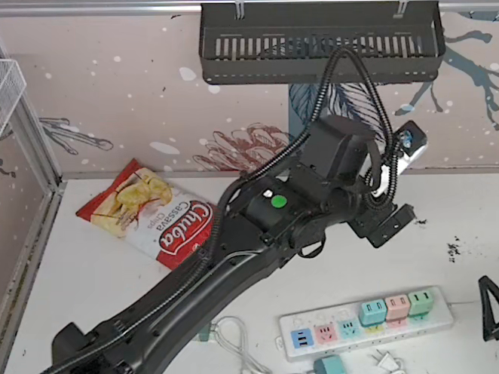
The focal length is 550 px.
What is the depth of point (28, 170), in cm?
120.2
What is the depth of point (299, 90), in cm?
112.1
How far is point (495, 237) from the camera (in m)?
1.115
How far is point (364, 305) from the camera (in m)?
0.933
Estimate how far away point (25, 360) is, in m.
0.962
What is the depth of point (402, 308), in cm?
93.6
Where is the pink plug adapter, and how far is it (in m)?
(398, 306), 0.936 m
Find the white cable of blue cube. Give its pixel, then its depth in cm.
(243, 356), 94.8 cm
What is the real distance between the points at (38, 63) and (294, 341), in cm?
72.9
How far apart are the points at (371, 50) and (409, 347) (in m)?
0.568
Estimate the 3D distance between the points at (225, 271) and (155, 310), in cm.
7.2
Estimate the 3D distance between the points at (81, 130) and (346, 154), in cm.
81.3
